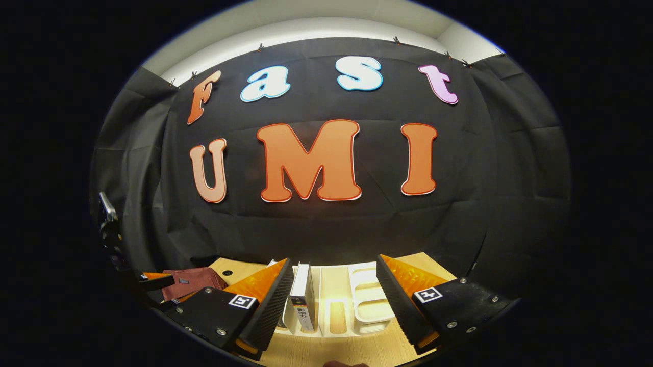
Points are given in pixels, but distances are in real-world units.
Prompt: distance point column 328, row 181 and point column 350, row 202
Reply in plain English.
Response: The distance separating point column 328, row 181 and point column 350, row 202 is roughly 11.3 cm.

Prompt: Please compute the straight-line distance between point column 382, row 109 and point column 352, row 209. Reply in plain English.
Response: From point column 382, row 109 to point column 352, row 209 it is 41.9 cm.

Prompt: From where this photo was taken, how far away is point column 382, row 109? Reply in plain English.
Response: Relative to the camera, point column 382, row 109 sits at a depth of 50.5 cm.

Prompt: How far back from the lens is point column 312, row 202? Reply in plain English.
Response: Along the camera's viewing axis, point column 312, row 202 is 56.9 cm out.

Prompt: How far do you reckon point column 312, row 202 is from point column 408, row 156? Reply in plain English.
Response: Taking depth into account, point column 312, row 202 and point column 408, row 156 are 38.4 cm apart.

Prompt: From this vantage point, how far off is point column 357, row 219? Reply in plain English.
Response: The distance from the camera to point column 357, row 219 is 58.8 cm.

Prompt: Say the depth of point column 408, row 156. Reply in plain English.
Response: Along the camera's viewing axis, point column 408, row 156 is 52.5 cm out.

